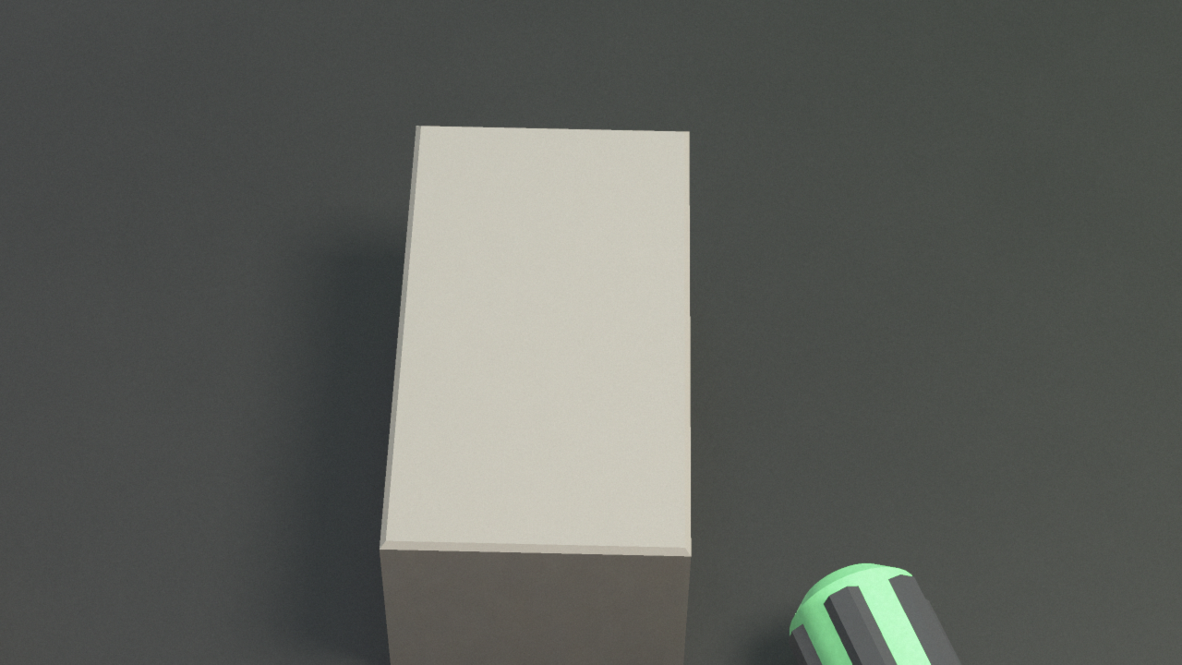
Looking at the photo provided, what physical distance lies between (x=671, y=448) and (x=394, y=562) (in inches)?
1.56

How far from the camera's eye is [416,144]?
0.376 metres

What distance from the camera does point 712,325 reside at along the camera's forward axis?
15.51 inches

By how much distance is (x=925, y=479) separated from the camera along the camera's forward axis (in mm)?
376

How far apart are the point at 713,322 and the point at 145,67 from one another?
0.350 feet

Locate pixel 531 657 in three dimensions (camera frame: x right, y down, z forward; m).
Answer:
(-0.008, 0.044, 0.352)

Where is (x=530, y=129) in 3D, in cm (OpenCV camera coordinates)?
(-0.9, -3.0, 37.8)

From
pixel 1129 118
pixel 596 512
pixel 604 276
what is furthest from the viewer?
pixel 1129 118

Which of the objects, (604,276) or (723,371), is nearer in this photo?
(604,276)

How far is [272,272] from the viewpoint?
40.0 cm

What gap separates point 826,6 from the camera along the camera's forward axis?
438mm

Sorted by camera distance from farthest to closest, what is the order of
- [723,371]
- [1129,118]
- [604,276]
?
[1129,118] → [723,371] → [604,276]

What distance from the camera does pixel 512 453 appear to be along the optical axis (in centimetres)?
34.1

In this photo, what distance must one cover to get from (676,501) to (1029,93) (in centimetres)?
12.4

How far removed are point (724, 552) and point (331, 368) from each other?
0.067 meters

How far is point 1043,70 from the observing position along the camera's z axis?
16.87 inches

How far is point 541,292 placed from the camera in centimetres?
35.8

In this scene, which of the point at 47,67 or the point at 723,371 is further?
the point at 47,67

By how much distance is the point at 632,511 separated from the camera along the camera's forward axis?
1.101ft

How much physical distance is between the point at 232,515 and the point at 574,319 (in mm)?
59

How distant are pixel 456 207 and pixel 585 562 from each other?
0.062 m

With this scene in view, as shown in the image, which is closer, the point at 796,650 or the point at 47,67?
the point at 796,650

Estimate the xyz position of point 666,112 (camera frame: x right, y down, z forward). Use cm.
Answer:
(1.2, -3.6, 42.2)
